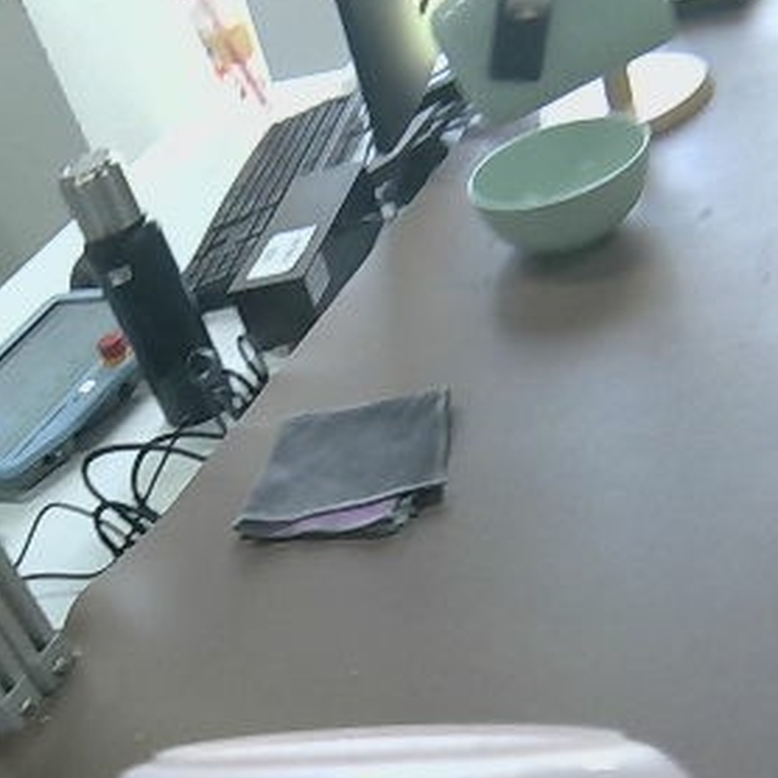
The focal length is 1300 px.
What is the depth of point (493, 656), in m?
0.718
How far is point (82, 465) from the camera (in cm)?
120.2
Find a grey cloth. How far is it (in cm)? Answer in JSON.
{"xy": [342, 463], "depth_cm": 91.9}
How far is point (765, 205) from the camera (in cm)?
102.7
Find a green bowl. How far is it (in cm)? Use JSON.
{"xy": [577, 205], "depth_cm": 96.8}
